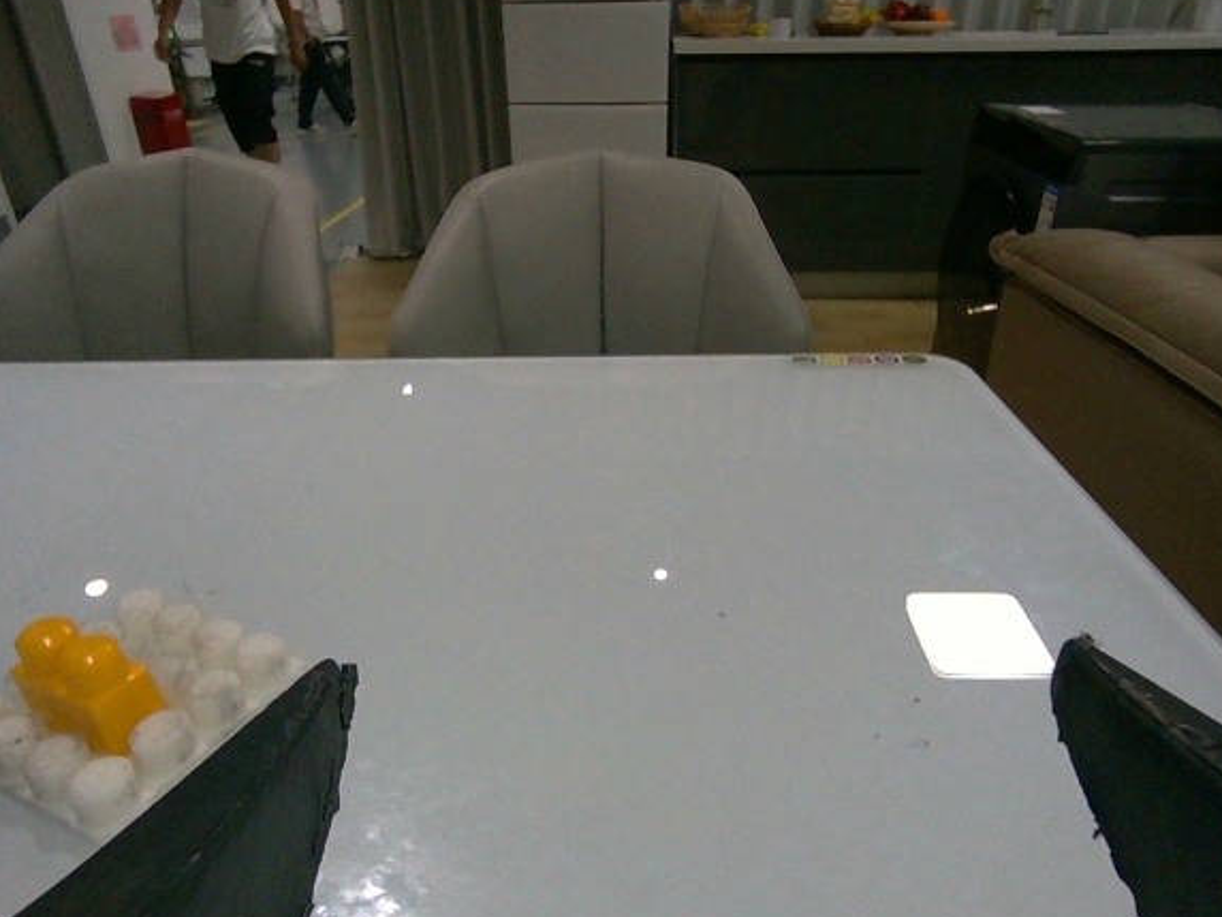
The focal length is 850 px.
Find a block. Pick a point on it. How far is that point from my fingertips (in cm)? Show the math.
Where the fingertips would meet: at (663, 669), depth ≈ 10.0 cm
Block: at (84, 682), depth ≈ 38.7 cm
Ahead = object depth - fingertip depth = 38.7 - 10.0 = 28.7 cm
Right of the fingertips ≈ -24.3 cm
Down from the fingertips ≈ 7.1 cm
Total distance = sqrt(ahead^2 + right^2 + down^2) = sqrt(28.7^2 + (-24.3)^2 + 7.1^2) = 38.3 cm
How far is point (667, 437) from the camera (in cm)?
73.4
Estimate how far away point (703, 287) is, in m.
1.016
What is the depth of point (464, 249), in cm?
98.8
